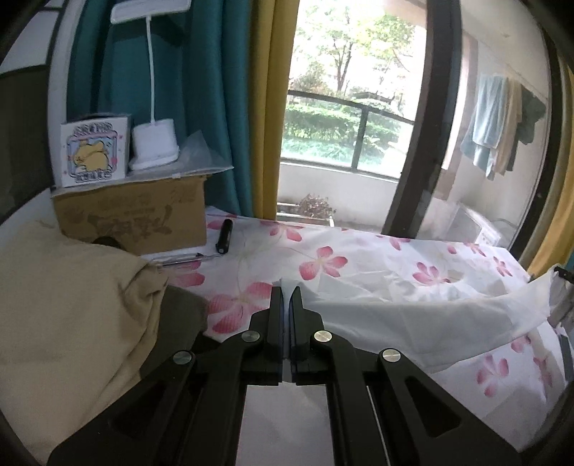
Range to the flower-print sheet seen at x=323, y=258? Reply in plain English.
Looks like 0.393 metres.

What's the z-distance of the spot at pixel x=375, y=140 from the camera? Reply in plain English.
Estimated at 1.699 metres.

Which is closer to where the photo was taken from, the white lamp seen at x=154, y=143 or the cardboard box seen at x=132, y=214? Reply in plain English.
The cardboard box sits closer.

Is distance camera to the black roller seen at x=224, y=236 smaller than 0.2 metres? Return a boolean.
false

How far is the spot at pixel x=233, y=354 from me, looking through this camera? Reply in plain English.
0.066 metres, roughly.

